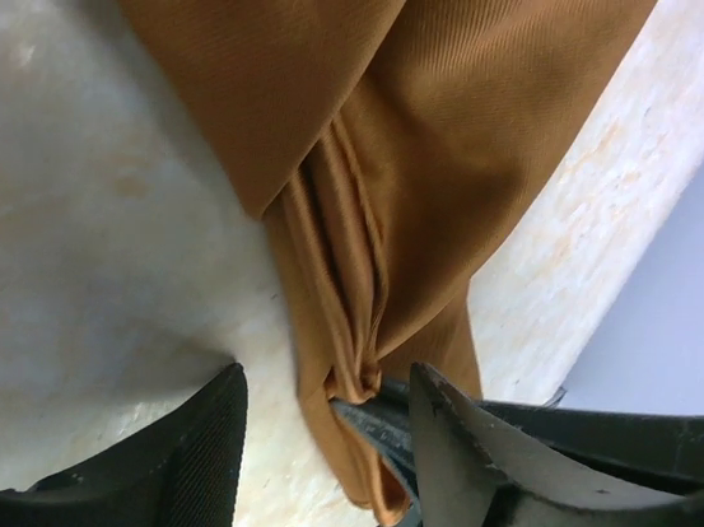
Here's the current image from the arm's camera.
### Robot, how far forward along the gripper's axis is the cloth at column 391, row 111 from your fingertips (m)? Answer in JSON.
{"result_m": 0.026}

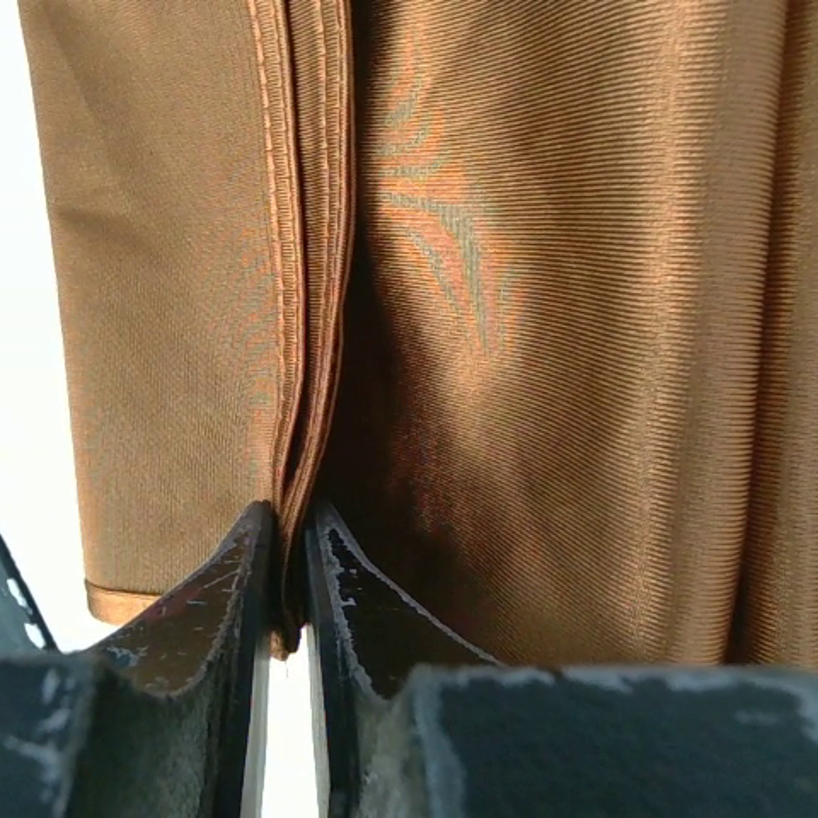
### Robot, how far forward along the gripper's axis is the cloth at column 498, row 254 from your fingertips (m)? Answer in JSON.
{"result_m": 0.011}

